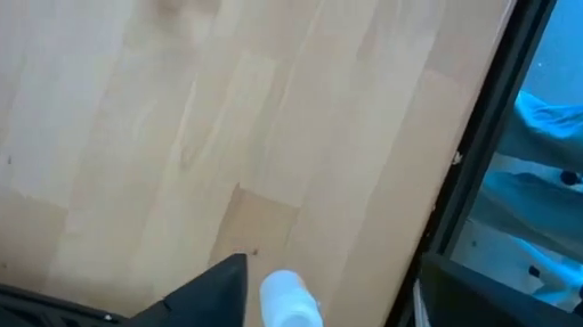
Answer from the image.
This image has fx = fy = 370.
Q: Horizontal alignment with the white bottle at 290,313 requires moving which way, left or right? Return JSON.
A: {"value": "left"}
Q: What's the camera depth reading for the white bottle at 290,313? Use inches. Return JSON.
A: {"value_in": 8.2}
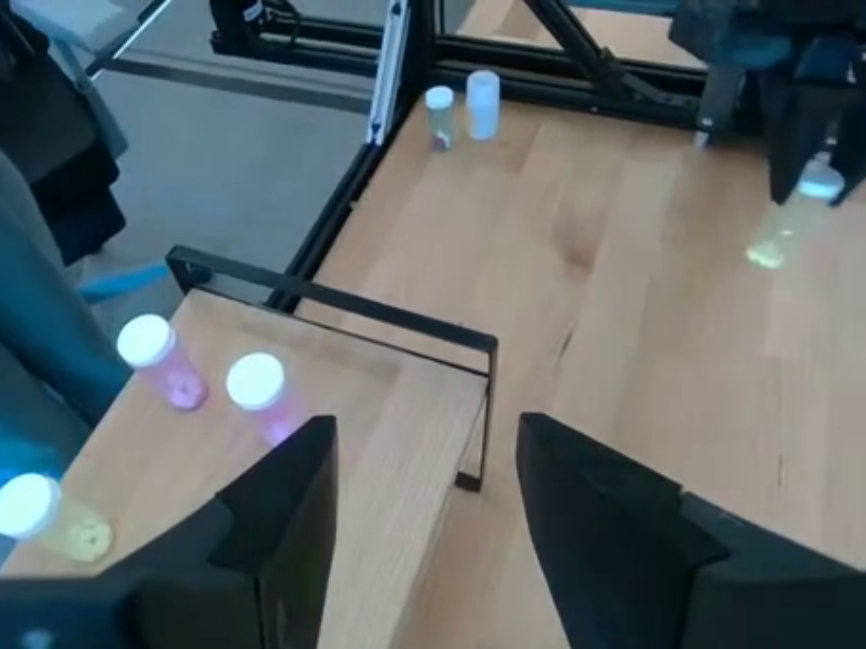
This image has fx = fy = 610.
Q: Horizontal alignment with the small bottle at 37,515 requires moving which way, left or right? Return JSON.
A: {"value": "left"}
Q: What's the camera depth reading for the small bottle at 37,515? Use inches. Return JSON.
A: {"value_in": 10.1}
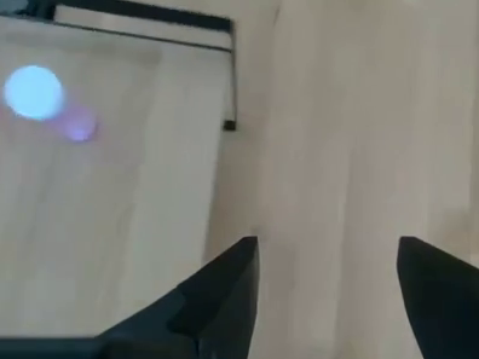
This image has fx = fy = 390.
Q: Horizontal alignment with the round cap at 34,91 requires moving which way, left or right? Return JSON.
A: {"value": "left"}
Q: What's the camera depth reading for the round cap at 34,91? Use inches. Return JSON.
A: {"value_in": 7.6}
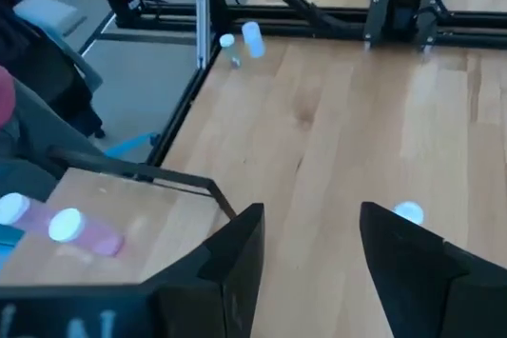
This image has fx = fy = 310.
Q: Horizontal alignment with the pink bottle at 20,212 requires moving which way, left or right? Return JSON.
A: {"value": "left"}
Q: What's the camera depth reading for the pink bottle at 20,212? Use inches. Return JSON.
A: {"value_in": 10.4}
